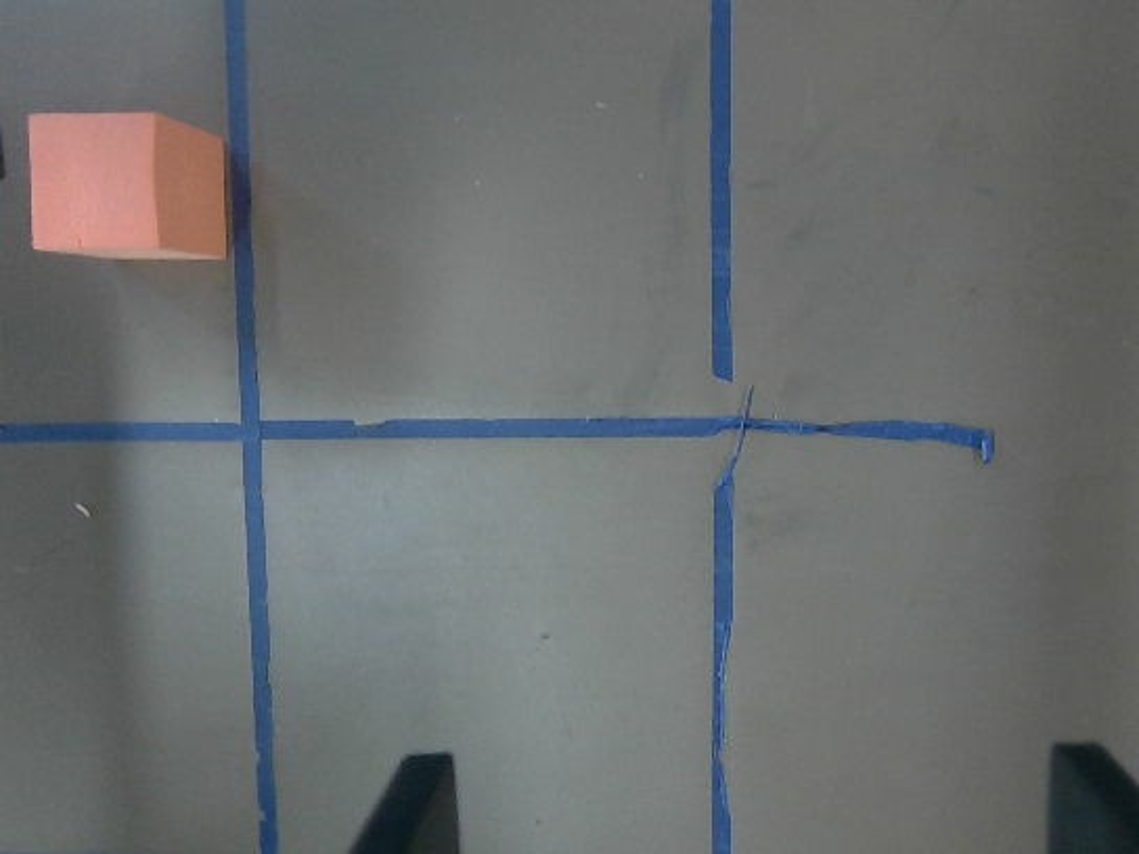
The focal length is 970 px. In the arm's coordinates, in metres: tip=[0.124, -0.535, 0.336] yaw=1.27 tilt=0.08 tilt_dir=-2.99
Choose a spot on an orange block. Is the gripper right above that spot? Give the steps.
Orange block: pixel (128, 183)
Spot straight below the gripper: (727, 513)
Gap right in the image ≈ -0.266 m
Gap up in the image ≈ 0.162 m
Image right, in the arm's axes = (cos(yaw), sin(yaw)) = (cos(1.27), sin(1.27)) = (0.296, 0.955)
Image up, in the arm's axes = (-sin(yaw), cos(yaw)) = (-0.955, 0.296)
Move = gap right · image right + gap up · image up = -0.266 · (0.296, 0.955) + 0.162 · (-0.955, 0.296) = (-0.233, -0.206) m
Goal = tip + move = (0.124, -0.535) + (-0.233, -0.206) = (-0.109, -0.741) m
Length of the move = √((-0.233)² + (-0.206)²) = 0.311 m
Lined up (within 0.02 m)? 0.311 ≥ 0.02, so no
